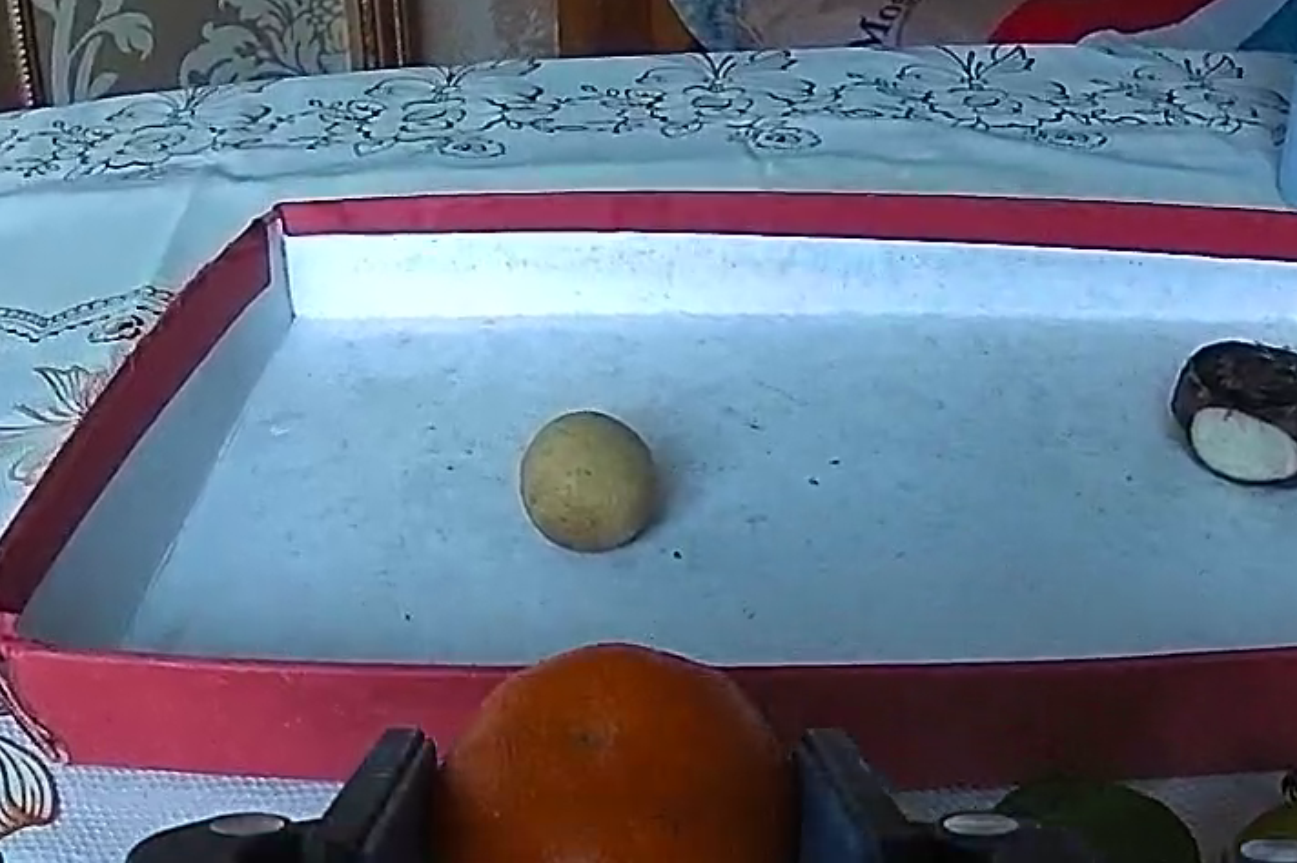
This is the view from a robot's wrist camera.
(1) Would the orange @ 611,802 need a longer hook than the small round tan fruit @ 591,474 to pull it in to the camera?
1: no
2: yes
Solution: 1
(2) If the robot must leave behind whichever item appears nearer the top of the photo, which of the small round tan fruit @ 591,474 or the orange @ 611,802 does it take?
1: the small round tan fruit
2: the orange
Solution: 2
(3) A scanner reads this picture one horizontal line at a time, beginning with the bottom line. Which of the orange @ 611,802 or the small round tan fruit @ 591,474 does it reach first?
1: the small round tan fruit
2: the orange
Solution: 2
